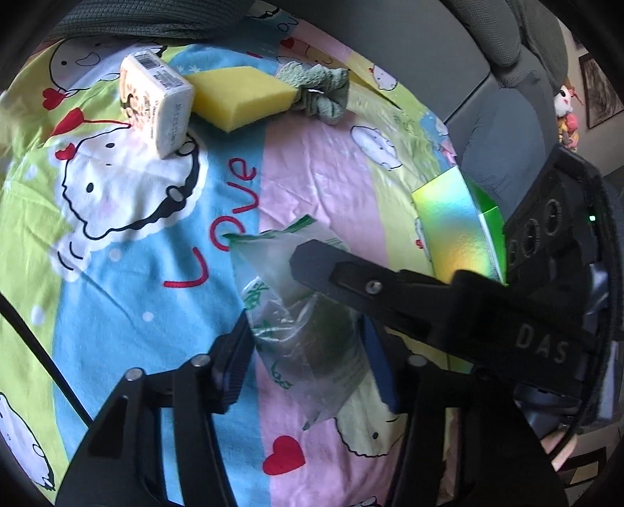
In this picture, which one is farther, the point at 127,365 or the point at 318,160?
the point at 318,160

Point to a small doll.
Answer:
(566, 113)

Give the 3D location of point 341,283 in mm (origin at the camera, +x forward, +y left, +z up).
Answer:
(84, -10, -10)

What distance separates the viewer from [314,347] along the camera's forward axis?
0.336 feet

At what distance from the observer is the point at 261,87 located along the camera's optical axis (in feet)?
0.521

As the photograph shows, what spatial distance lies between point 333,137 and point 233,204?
0.154 m

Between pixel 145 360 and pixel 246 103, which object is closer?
pixel 145 360

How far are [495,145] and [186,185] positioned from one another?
66.1cm

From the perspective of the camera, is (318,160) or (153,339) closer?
(153,339)

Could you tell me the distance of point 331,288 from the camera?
0.286 feet

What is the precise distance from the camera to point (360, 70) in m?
0.371

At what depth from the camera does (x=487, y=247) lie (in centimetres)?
18.7

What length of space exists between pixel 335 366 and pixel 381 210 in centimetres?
16.9

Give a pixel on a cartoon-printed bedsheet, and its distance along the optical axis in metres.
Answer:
(320, 164), 0.208 metres

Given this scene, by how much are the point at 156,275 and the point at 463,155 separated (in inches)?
29.11

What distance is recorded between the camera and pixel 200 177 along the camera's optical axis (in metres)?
0.138

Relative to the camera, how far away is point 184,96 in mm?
96

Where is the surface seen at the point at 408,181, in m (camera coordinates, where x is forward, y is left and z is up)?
(0.287, -0.127, 0.096)

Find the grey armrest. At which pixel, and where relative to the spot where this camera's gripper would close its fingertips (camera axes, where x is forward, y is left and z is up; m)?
(503, 144), offset (0.281, -0.485, 0.313)

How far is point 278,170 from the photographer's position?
17.7 centimetres
